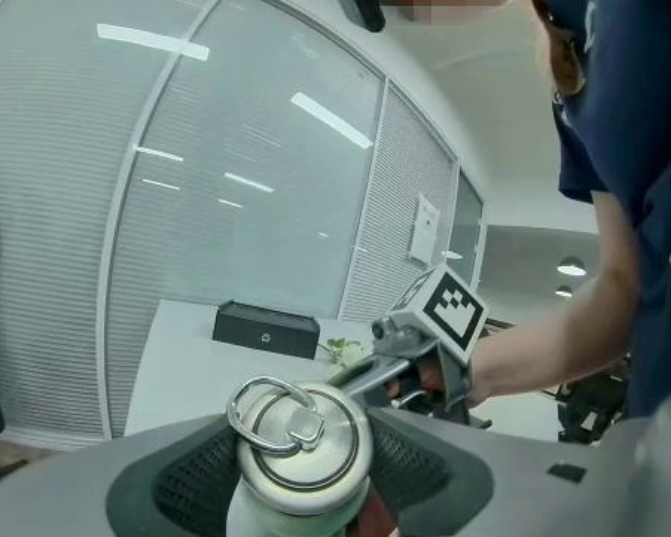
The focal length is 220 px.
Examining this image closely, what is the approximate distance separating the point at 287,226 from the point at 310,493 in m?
1.015

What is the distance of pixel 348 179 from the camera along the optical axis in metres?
1.211

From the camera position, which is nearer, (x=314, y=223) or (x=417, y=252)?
(x=314, y=223)

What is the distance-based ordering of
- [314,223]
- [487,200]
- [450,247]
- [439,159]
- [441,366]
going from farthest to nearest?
[487,200] > [450,247] > [439,159] > [314,223] > [441,366]

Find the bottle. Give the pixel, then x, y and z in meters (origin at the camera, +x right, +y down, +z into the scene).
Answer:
(301, 482), at (-0.009, 0.072, 0.055)

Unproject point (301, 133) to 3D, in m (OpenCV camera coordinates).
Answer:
(-0.146, -0.652, 1.013)

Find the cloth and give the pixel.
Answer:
[372, 524]

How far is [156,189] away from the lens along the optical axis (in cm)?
66.6

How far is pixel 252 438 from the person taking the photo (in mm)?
59

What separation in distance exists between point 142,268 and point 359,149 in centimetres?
122.1

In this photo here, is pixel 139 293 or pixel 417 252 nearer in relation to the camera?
pixel 139 293

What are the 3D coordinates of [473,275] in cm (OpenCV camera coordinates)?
(166.4, 5.0, 256.1)

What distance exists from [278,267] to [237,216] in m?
0.286

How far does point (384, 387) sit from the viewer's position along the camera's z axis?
0.528ft

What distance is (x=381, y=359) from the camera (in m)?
0.209

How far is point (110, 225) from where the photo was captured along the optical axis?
55.3cm

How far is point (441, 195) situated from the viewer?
188.2 centimetres

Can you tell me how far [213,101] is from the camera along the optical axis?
75.2 cm

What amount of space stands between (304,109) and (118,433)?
1747 millimetres
